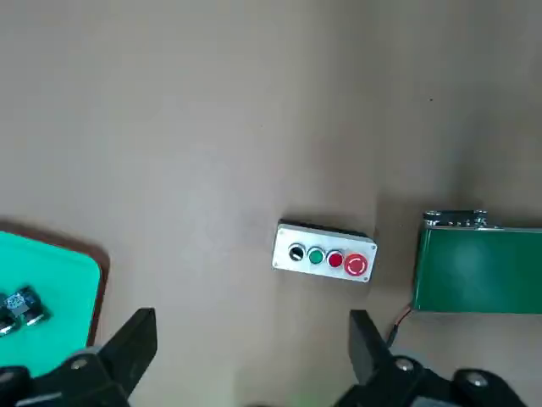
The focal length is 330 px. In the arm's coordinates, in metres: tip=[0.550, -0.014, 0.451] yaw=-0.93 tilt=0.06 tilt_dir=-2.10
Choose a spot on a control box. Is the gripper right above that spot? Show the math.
Control box: pixel (324, 254)
Spot straight below the gripper: (266, 192)
Offset right in the image ≈ 0.098 m
Offset up in the image ≈ -0.099 m
Image right, in the arm's axes = (cos(yaw), sin(yaw)) = (cos(-0.93), sin(-0.93)) = (0.598, -0.802)
Image up, in the arm's axes = (-sin(yaw), cos(yaw)) = (0.802, 0.598)
Move = offset right · image right + offset up · image up = 0.098 · (0.598, -0.802) + (-0.099) · (0.802, 0.598) = (-0.021, -0.138) m
New position = tip + move = (0.550, -0.014) + (-0.021, -0.138) = (0.529, -0.152) m
Distance to move = √((-0.021)² + (-0.138)²) = 0.140 m
Lined up (within 0.02 m)? 0.140 ≥ 0.02, so no
